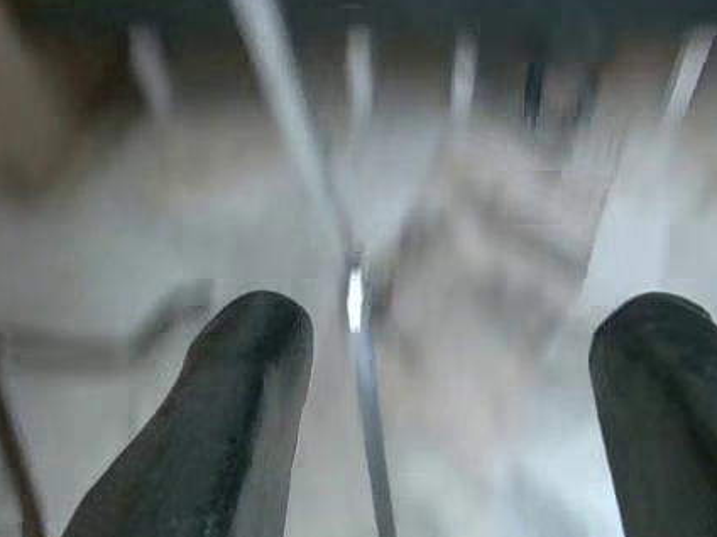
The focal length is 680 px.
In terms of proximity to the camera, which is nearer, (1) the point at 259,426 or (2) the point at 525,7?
(1) the point at 259,426

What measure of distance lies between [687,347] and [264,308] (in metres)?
0.057

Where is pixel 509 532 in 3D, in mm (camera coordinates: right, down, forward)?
(178, 311, 774)

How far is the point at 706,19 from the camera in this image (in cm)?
97.0

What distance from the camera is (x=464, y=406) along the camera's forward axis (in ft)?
2.905

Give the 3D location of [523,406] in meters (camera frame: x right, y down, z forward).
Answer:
(0.218, 0.181, 0.877)

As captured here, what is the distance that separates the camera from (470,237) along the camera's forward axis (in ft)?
3.519

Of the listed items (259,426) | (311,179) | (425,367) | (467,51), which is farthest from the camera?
(467,51)

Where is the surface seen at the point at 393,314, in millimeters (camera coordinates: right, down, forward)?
(52, 68, 988)

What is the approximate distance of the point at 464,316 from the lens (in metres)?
0.976

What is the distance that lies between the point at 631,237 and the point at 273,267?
22.00 inches

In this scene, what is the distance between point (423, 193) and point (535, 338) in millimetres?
334

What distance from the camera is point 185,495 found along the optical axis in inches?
2.35

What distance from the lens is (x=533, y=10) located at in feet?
3.267

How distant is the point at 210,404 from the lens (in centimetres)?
7.1

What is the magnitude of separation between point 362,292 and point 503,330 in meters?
0.396

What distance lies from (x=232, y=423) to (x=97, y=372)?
953 millimetres

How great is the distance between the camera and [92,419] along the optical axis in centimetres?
90.0

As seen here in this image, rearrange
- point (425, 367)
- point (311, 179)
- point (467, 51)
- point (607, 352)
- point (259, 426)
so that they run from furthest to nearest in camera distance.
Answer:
point (467, 51) > point (425, 367) > point (311, 179) > point (607, 352) > point (259, 426)

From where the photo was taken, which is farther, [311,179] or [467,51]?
[467,51]

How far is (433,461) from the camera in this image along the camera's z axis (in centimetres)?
83.9

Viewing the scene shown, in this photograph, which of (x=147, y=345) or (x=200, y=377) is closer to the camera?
(x=200, y=377)

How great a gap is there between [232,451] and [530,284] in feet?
3.197
